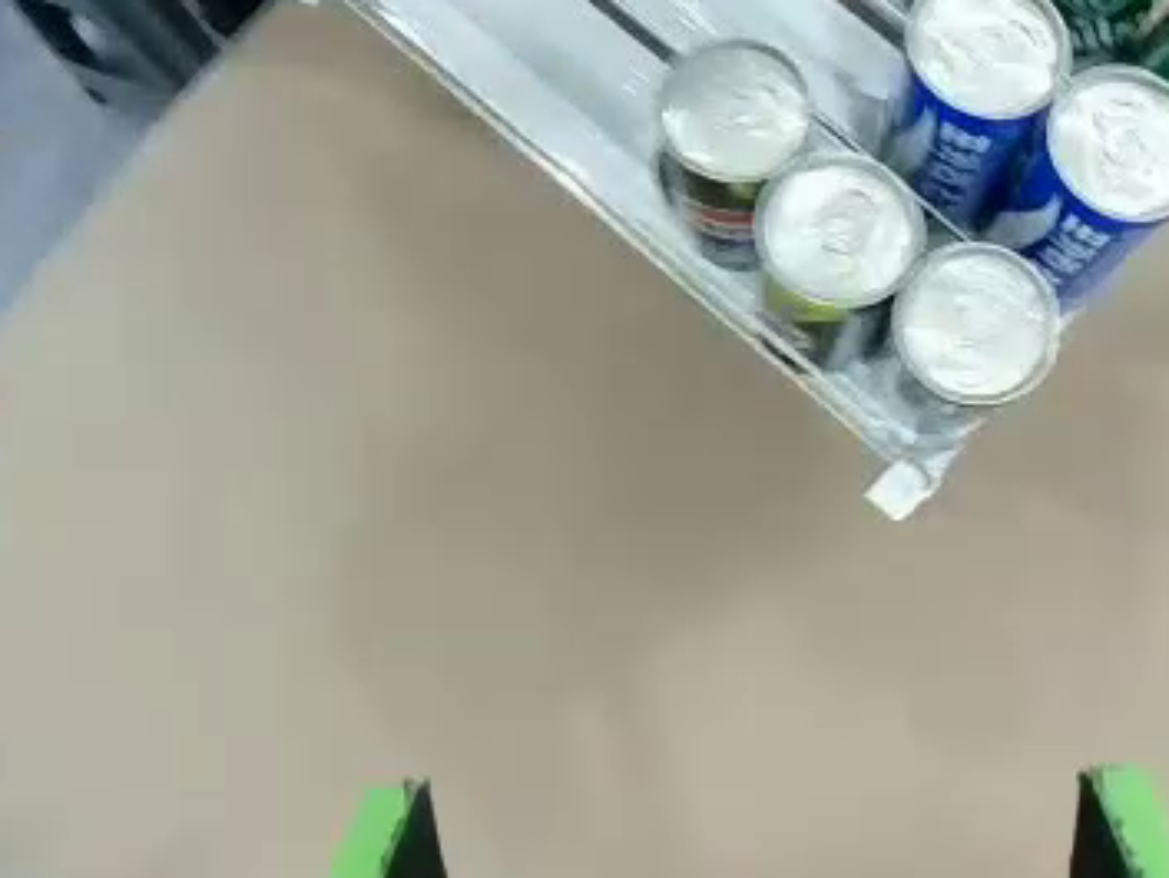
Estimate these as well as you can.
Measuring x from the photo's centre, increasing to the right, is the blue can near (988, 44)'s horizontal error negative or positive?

positive

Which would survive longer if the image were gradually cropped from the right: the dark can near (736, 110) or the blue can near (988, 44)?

the dark can

